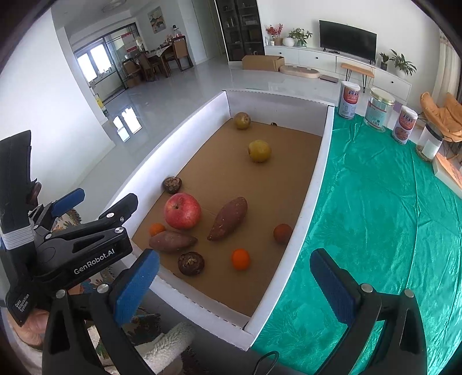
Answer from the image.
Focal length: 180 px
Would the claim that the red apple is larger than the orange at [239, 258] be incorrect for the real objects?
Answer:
no
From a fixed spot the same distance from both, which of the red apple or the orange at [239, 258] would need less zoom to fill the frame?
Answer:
the red apple
